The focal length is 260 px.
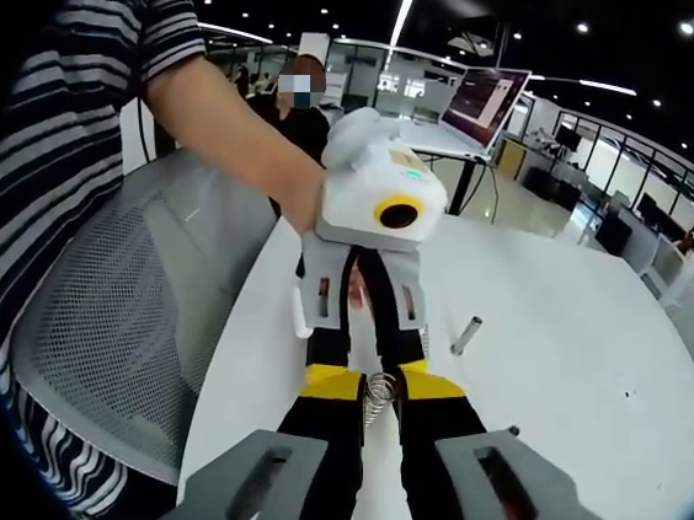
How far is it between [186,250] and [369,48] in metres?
6.081

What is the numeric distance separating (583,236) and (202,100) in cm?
482.1

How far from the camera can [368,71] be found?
452.3 cm

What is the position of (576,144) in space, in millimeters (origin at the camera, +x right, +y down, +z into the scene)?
(4143, -2179, 3033)

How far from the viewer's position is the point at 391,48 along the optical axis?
421.1 cm

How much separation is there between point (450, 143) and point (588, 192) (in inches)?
214.60

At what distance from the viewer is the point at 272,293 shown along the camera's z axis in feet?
1.050

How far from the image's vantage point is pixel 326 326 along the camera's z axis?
0.155 m

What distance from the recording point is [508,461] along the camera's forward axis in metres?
0.038

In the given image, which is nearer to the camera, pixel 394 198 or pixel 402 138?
pixel 394 198

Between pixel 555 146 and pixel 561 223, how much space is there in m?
1.797

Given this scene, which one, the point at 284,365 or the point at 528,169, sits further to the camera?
the point at 528,169

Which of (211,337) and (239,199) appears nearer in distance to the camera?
(211,337)

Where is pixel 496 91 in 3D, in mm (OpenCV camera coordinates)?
(350, -414, 458)

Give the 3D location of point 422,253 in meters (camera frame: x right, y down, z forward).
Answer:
(0.127, -0.011, 0.427)

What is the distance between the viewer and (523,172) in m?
3.910

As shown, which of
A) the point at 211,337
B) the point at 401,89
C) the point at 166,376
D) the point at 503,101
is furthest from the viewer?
the point at 401,89

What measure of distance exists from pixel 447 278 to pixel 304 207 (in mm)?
269

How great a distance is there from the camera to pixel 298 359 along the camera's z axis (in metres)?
0.250

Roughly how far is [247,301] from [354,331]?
0.135 meters

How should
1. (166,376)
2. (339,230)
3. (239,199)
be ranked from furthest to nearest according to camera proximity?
(239,199)
(166,376)
(339,230)

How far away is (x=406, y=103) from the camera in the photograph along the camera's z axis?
4.644 metres

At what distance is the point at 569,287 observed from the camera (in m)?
0.399
